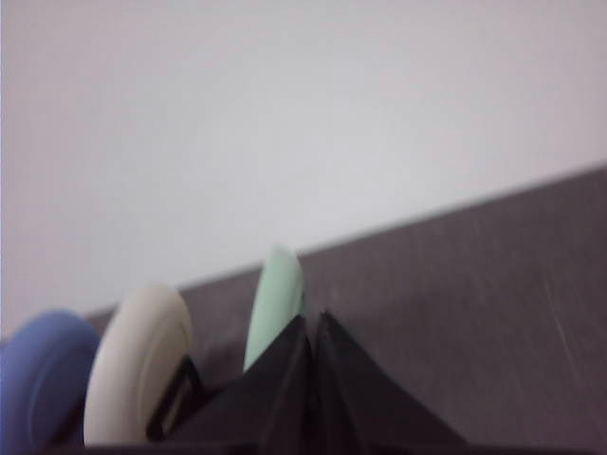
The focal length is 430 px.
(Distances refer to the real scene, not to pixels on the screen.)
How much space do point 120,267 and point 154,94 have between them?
0.369 meters

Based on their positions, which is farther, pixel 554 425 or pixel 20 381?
pixel 20 381

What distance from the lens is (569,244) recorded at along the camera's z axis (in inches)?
21.68

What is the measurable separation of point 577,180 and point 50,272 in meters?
1.015

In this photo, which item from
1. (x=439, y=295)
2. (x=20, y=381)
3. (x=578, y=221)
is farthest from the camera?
(x=578, y=221)

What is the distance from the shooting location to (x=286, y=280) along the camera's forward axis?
1.199ft

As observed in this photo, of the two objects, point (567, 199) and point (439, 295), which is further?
point (567, 199)

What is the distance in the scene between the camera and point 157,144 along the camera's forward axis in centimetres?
77.7

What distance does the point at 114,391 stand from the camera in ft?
1.201

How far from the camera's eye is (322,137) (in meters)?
0.745

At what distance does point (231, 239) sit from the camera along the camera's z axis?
2.761 ft

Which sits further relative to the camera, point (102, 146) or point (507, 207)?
point (102, 146)

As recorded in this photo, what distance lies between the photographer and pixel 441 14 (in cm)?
65.4

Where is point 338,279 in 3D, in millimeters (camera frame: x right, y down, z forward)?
(42, 84, 679)

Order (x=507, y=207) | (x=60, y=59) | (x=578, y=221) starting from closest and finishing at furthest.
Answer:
(x=578, y=221)
(x=507, y=207)
(x=60, y=59)

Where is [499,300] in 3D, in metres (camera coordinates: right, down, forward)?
(0.219, 0.086, 0.504)

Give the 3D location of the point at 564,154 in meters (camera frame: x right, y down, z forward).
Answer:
(0.422, -0.121, 0.719)

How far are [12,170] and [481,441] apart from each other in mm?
900

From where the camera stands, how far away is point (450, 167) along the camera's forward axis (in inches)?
29.36

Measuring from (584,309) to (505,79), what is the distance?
1.303ft

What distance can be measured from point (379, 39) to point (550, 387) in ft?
1.760

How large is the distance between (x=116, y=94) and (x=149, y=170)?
5.51 inches

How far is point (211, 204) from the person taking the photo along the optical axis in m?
0.815
